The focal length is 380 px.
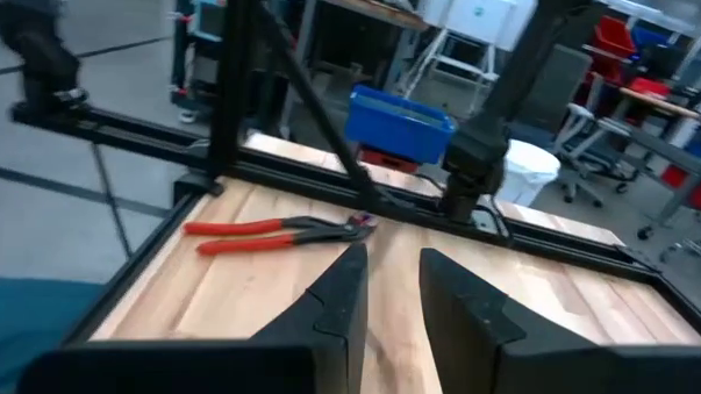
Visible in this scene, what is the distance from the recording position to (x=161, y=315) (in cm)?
31.9

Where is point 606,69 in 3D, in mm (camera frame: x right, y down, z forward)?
(2661, -1330, 3810)

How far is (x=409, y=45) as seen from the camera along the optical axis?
223.4 centimetres

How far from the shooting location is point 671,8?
414.9 cm

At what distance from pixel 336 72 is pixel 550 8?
2.926 meters

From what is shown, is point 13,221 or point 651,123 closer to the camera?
point 13,221

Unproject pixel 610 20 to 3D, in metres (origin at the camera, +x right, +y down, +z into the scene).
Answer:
(2.748, -1.865, 3.861)

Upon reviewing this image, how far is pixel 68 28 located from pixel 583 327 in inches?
165.91

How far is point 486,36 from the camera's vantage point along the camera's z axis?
4339 millimetres

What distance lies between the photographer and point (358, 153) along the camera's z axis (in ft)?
6.949

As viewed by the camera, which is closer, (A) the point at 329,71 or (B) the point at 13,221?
(B) the point at 13,221

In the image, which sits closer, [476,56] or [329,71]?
[329,71]

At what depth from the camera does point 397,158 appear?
2064 mm

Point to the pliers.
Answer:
(277, 224)

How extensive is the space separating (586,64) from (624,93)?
1.313 metres

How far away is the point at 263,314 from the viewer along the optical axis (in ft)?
1.149

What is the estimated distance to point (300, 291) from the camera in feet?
1.273

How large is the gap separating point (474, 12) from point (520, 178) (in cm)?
335.7
